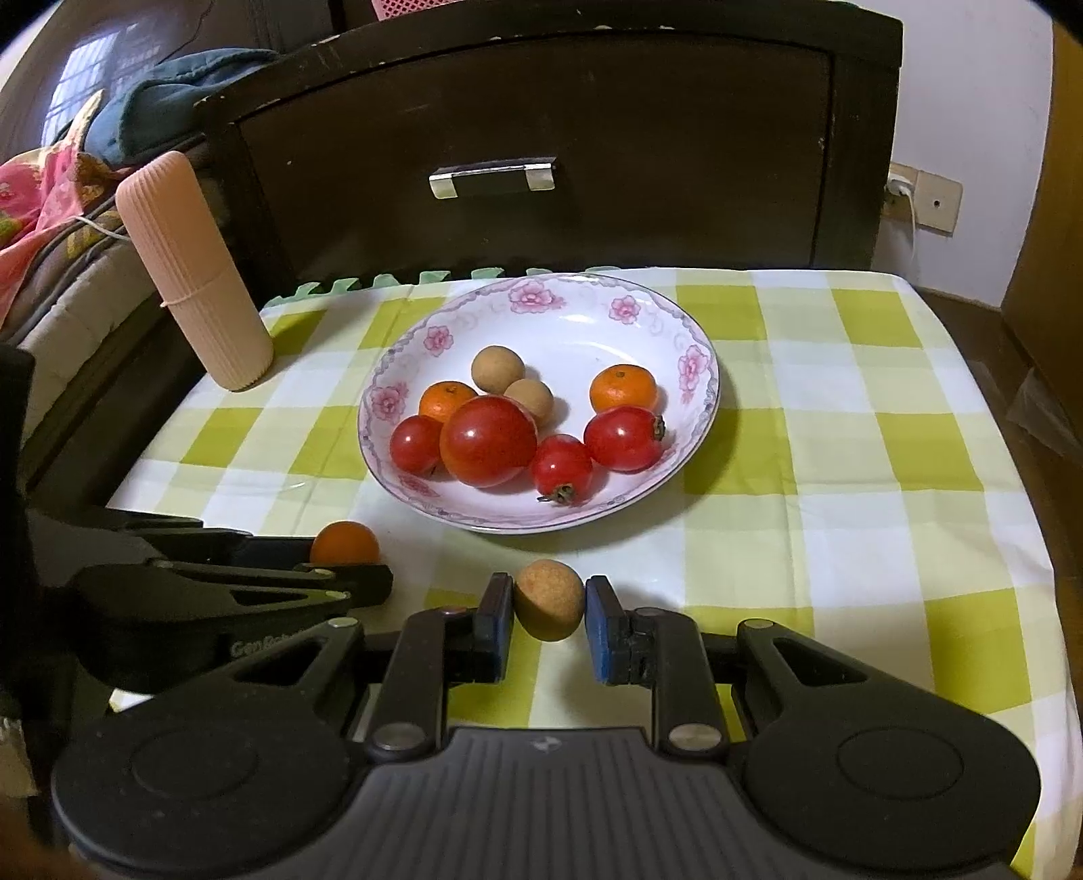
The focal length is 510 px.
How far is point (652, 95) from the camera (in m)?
0.245
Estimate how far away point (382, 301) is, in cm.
36.8
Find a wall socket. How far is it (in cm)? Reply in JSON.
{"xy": [938, 197], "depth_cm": 49.0}
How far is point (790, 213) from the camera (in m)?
0.281
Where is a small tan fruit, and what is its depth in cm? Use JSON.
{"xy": [550, 597], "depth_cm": 13.2}
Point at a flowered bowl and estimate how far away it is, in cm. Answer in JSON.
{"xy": [569, 325], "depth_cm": 29.5}
